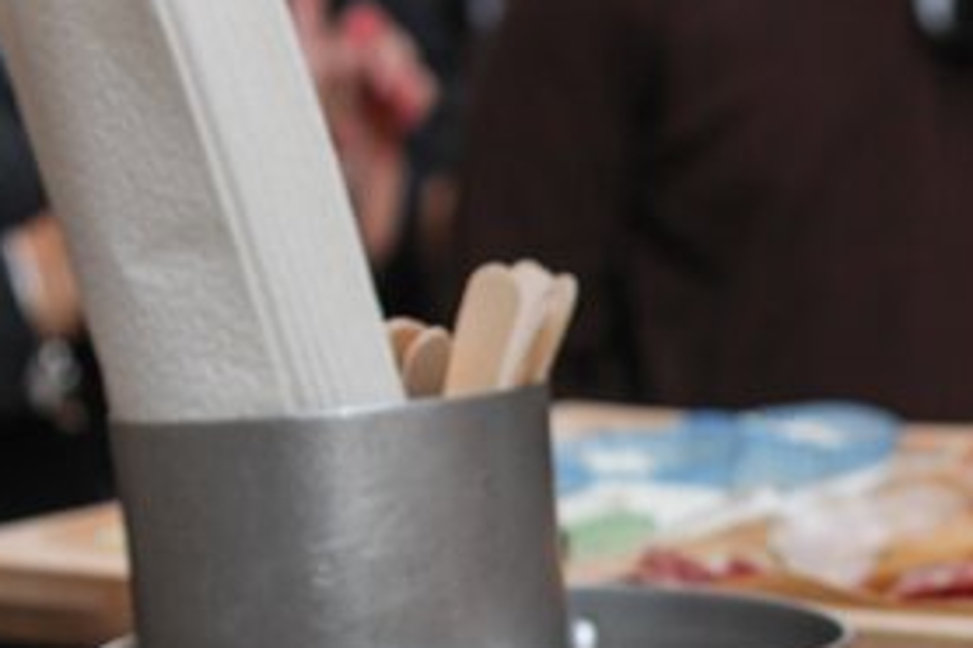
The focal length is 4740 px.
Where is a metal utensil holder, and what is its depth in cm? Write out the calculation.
Pixel: (344, 548)
Edges: (134, 562), (554, 530)
Apparent size = √((554 − 134)² + (562 − 530)²) = 421 px
Physical size ≈ 8.7 cm
Depth = focal length × physical size ÷ apparent size = 4740 × 8.7 ÷ 421 = 98.0 cm
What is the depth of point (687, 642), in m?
1.116
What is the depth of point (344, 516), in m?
0.970
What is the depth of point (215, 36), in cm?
95.7
